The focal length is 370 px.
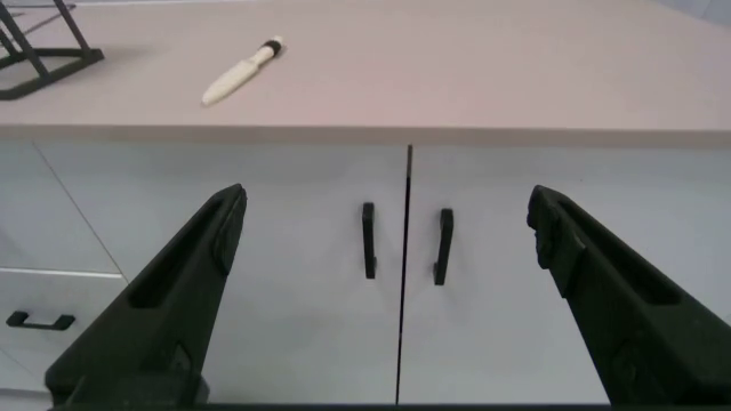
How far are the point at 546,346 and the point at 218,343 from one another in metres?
0.51

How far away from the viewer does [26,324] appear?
0.63 m

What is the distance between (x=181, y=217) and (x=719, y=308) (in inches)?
25.23

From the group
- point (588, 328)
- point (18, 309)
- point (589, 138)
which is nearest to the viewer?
point (588, 328)

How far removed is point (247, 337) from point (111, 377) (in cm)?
57.6

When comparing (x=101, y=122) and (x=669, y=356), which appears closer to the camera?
(x=669, y=356)

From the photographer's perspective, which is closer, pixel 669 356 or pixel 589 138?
pixel 669 356

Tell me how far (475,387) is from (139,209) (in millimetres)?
573

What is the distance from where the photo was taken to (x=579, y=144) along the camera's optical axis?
316mm

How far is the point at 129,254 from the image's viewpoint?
47.6 cm

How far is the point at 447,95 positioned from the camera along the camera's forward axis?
1.167 ft

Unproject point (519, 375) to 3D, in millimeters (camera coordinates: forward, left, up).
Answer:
(575, -243, -262)

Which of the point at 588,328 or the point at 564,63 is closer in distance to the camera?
the point at 588,328

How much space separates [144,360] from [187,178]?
0.35m

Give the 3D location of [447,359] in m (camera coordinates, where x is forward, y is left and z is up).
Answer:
(0.565, -0.128, -0.232)

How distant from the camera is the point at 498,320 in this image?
0.49 m

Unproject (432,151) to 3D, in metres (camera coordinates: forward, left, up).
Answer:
(0.335, -0.062, 0.051)

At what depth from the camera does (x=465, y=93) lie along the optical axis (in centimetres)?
35.9

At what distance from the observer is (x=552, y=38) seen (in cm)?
47.5

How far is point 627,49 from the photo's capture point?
44.0 centimetres

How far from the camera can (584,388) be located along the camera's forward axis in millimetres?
577

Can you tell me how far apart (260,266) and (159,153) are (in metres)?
0.18

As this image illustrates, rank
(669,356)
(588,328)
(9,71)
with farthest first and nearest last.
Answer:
1. (9,71)
2. (588,328)
3. (669,356)
